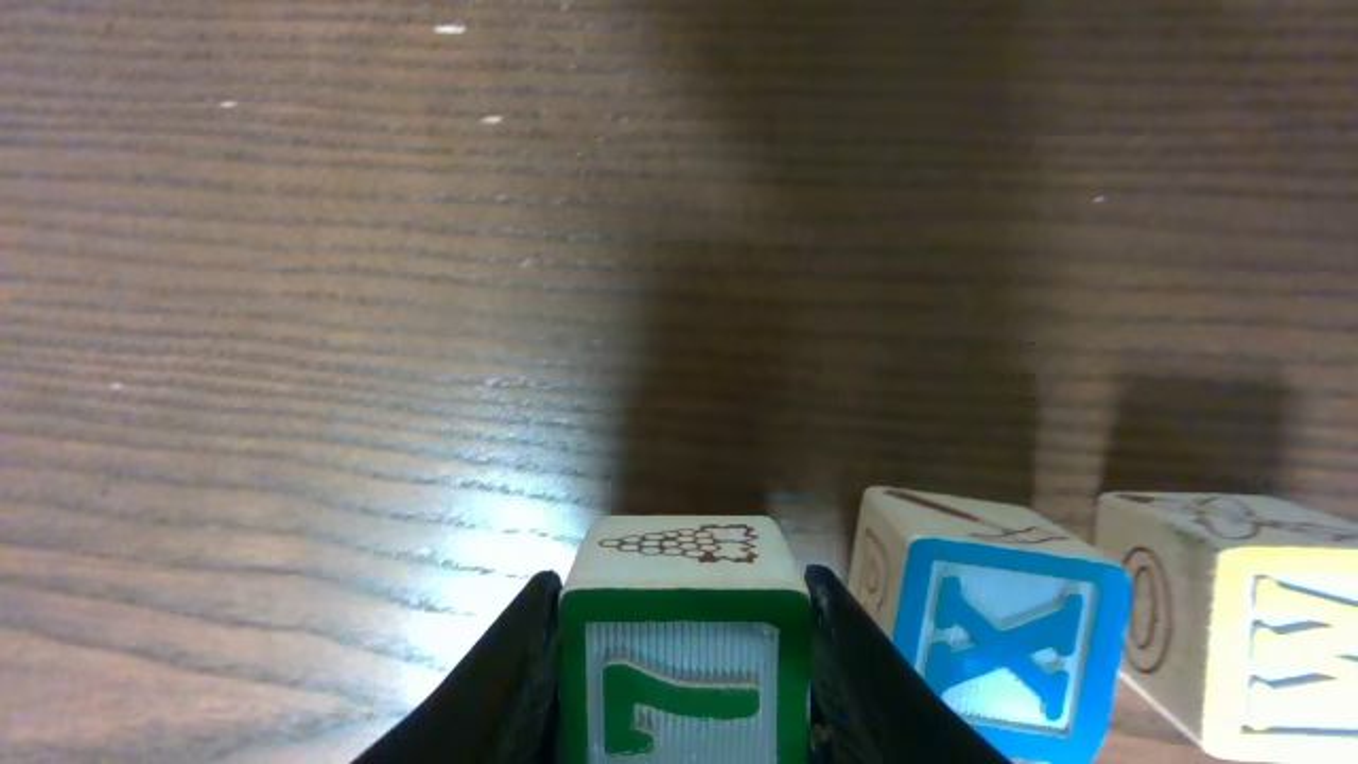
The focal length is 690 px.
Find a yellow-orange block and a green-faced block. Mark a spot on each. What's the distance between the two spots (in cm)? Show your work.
Yellow-orange block: pixel (1238, 561), depth ≈ 9.2 cm
Green-faced block: pixel (686, 605), depth ≈ 7.8 cm
Offset across the image ≈ 7.4 cm
Depth offset = 9.2 - 7.8 = 1.4 cm
Total distance = √(offset across the image² + depth offset²) = √(7.4² + 1.4²) = 7.5 cm
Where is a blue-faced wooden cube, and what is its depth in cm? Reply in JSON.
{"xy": [998, 601], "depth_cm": 9.3}
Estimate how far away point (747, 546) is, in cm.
9.3
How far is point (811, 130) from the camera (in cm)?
12.0
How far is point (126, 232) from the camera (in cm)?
13.0
